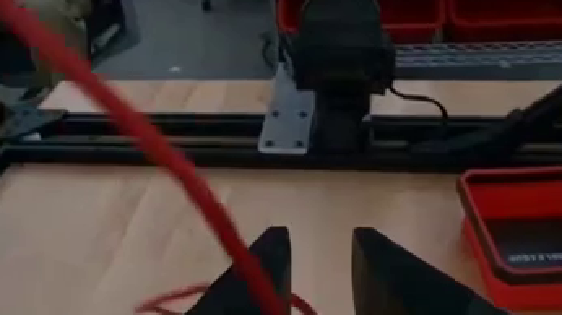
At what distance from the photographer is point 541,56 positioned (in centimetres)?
182.1

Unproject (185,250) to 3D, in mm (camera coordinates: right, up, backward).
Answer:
(-83, -82, -458)

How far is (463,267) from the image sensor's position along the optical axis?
426 mm

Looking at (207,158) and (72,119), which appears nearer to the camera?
(207,158)

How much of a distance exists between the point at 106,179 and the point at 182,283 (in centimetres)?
17.2

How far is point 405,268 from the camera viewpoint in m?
0.084

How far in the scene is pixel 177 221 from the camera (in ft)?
1.603

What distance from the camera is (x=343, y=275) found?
0.427 meters

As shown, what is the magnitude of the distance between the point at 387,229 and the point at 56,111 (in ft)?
1.340

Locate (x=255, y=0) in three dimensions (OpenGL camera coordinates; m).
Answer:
(-0.142, 0.874, -2.939)

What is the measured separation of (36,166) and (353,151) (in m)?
0.343

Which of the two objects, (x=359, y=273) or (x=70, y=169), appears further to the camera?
(x=70, y=169)

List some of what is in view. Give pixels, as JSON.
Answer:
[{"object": "strand", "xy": [90, 80]}]

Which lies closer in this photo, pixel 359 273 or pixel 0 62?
pixel 359 273

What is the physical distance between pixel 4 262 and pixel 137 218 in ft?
0.396

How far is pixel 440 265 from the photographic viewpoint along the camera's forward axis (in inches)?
16.90

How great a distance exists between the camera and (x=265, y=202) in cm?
50.1

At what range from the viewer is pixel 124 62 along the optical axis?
8.040ft
